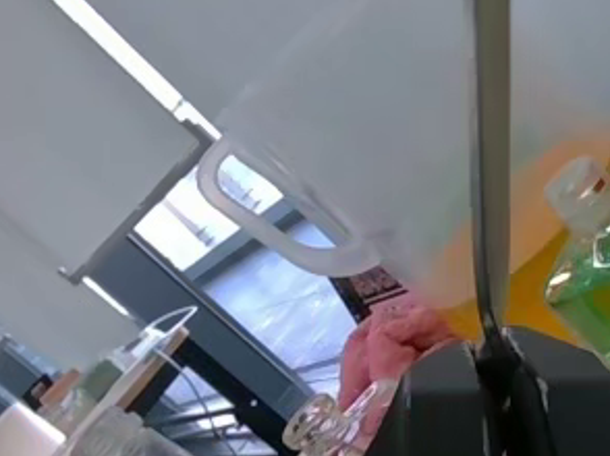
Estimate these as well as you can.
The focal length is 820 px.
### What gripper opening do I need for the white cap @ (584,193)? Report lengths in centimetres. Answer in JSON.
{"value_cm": 2.9}

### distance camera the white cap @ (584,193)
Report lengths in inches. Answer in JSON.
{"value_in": 15.5}

